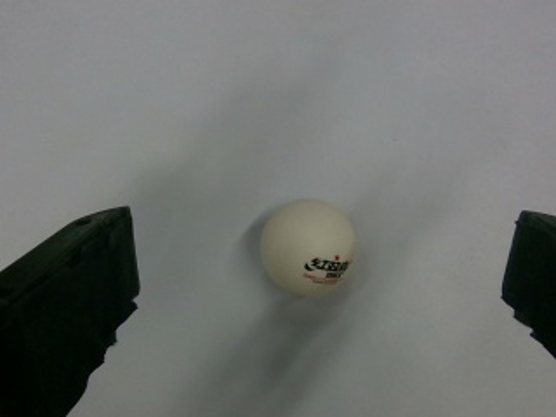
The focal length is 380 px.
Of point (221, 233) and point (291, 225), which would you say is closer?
point (291, 225)

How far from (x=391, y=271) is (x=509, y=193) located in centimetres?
7.0

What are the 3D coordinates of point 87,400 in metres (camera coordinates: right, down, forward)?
(-0.086, 0.087, 0.171)

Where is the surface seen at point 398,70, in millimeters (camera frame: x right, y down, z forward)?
(64, -73, 197)

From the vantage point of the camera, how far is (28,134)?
20.3 cm

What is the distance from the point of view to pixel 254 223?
0.604 ft

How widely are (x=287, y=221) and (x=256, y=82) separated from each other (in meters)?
0.091

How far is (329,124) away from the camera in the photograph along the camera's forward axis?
0.193m

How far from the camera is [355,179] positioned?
185 millimetres

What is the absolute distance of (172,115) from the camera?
0.656 ft

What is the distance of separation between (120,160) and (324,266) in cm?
12.2

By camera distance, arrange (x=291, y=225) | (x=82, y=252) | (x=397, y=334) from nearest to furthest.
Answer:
(x=82, y=252), (x=291, y=225), (x=397, y=334)

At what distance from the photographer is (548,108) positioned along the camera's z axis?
7.37 inches

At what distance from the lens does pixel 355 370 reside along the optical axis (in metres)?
0.166

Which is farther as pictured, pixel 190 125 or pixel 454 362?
pixel 190 125

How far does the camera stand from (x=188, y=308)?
0.580 feet

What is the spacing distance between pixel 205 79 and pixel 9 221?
4.90 inches

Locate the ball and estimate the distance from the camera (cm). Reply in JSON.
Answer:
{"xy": [308, 247], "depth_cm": 14.1}
